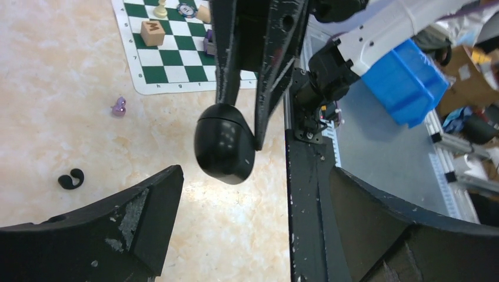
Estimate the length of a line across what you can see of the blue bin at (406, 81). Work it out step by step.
Actual size ≈ 18.4 cm
Opposite edges: (384, 105), (432, 62)
Size in pixels = √((432 - 384)² + (105 - 62)²) = 64 px
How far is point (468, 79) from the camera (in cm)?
250.8
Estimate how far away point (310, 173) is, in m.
0.489
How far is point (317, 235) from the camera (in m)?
0.434
